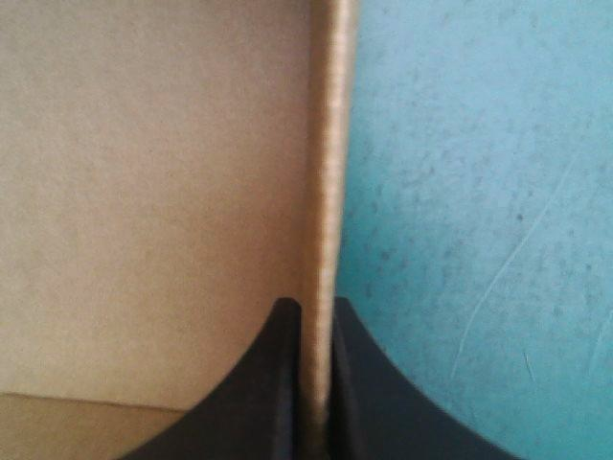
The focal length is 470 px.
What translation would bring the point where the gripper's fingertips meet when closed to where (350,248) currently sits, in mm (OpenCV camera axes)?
(16, -16, 60)

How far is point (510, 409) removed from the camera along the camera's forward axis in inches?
7.18

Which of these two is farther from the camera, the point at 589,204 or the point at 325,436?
the point at 589,204

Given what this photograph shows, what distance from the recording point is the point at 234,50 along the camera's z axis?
0.157 metres

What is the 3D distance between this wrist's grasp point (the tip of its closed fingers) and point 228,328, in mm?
58

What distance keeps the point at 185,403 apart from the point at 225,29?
13.5 cm

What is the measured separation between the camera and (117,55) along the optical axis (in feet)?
0.529

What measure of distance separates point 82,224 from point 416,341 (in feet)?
0.431

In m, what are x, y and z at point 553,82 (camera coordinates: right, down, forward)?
(0.088, -0.045, 0.171)

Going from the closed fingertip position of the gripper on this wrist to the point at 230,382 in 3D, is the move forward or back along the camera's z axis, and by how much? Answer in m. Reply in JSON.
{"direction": "back", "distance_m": 0.042}

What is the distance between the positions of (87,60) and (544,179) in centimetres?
16.7

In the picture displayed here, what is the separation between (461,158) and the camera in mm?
176

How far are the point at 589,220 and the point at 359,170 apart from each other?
0.085m

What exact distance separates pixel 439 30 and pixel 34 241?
16.6 cm

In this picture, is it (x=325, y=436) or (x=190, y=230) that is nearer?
(x=325, y=436)

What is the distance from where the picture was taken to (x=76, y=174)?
169mm

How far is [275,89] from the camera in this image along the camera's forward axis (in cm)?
15.8

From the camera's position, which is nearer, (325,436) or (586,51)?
(325,436)

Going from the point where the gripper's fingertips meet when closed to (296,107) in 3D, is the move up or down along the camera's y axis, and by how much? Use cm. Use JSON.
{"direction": "up", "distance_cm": 6.6}

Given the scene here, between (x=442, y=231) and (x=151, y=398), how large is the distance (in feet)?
0.413

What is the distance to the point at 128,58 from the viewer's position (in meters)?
0.161

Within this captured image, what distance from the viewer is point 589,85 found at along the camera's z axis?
170mm

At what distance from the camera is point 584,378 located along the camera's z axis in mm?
179

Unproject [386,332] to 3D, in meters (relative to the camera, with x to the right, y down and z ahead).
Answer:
(0.031, 0.048, 0.184)

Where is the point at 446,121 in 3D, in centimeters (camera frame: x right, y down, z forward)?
(5.2, -3.2, 17.5)
